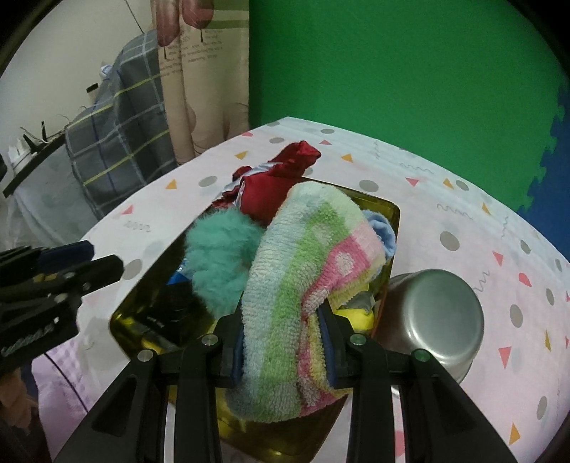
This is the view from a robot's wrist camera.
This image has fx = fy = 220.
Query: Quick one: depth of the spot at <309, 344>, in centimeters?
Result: 9 cm.
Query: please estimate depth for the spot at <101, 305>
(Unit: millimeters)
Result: 183 mm.
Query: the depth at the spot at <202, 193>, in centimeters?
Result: 31 cm.
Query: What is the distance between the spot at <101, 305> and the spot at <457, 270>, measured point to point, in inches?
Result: 16 in.
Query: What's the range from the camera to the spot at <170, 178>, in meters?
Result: 0.35 m.
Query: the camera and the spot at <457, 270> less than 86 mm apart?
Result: No.
